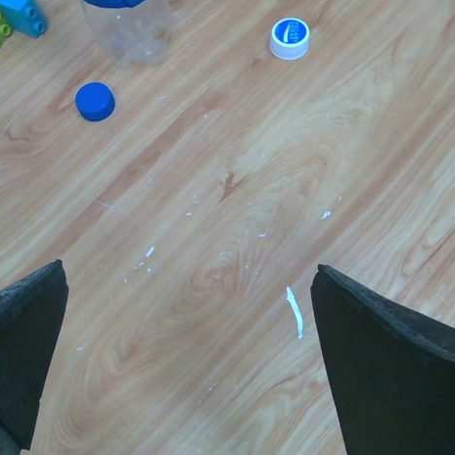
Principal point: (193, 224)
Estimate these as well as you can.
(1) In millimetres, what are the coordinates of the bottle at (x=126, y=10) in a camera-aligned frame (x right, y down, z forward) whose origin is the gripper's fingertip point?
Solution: (-45, -167, 144)
